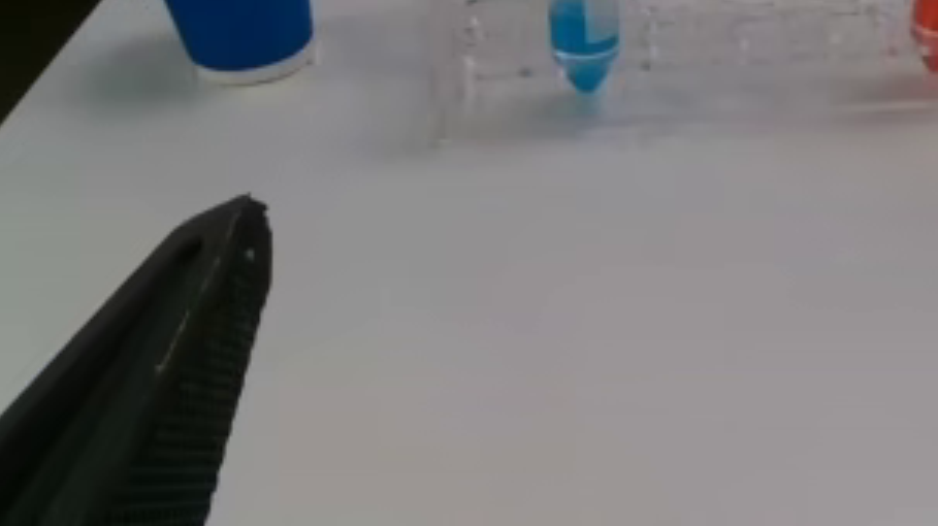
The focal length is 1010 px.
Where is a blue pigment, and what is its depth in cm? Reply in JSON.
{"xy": [586, 57], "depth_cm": 39.6}
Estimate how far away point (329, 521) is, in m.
0.278
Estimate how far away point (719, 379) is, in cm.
30.9
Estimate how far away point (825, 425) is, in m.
0.292
